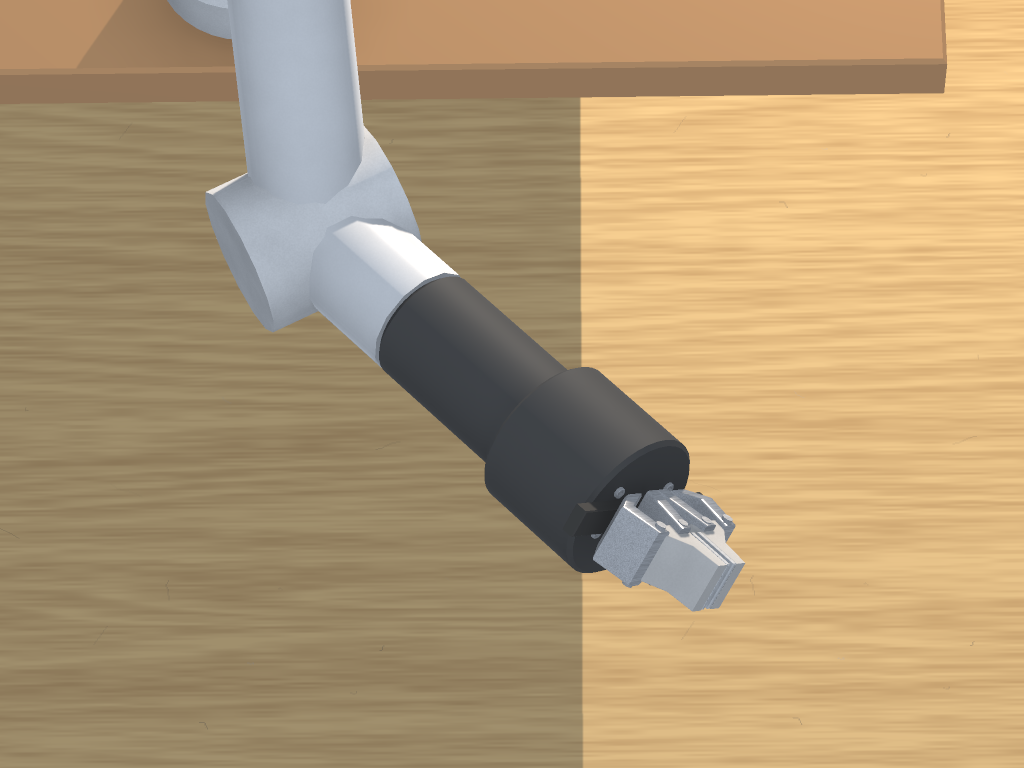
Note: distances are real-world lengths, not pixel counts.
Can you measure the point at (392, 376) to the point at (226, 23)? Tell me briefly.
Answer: Straight line: 0.29 m.
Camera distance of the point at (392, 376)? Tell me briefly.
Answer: Depth: 1.90 m.
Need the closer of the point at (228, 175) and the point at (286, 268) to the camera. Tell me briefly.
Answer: The point at (286, 268) is nearer.
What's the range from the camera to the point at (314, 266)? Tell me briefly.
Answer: That's 1.91 m.
